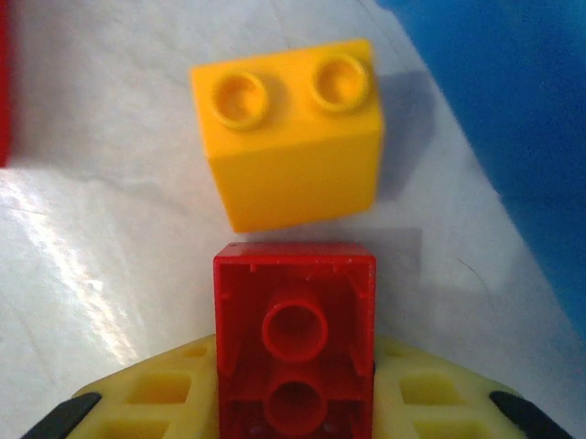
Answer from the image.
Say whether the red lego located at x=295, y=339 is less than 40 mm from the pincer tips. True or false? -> true
